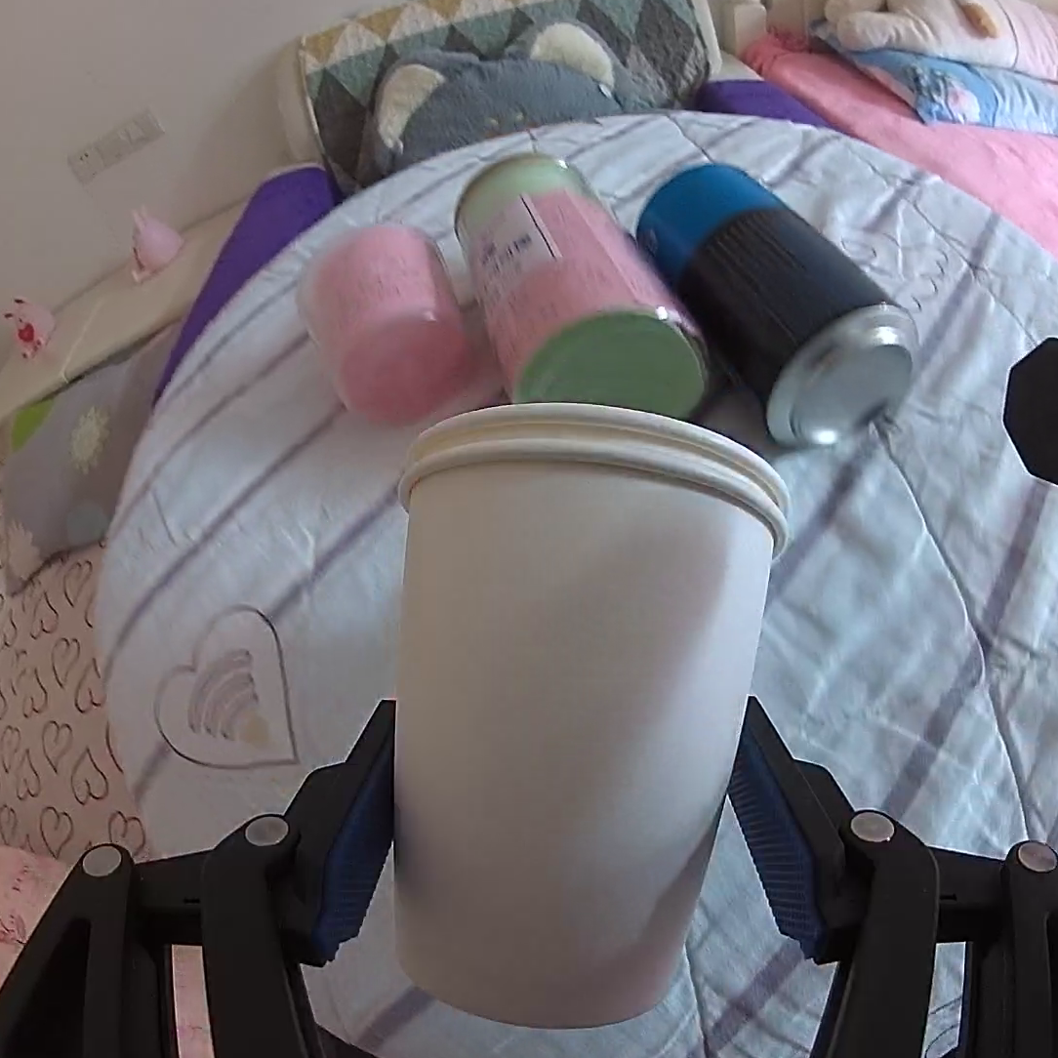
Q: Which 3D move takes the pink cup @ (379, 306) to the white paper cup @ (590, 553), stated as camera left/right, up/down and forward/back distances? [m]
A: right by 0.071, down by 0.091 and back by 0.117
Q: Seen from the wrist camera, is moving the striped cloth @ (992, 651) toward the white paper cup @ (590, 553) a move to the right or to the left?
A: left
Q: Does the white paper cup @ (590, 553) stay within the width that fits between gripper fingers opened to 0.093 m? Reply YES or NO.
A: YES.
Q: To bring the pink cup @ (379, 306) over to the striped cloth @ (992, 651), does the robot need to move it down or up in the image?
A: down
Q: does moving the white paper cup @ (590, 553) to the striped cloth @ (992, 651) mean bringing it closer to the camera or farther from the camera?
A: farther
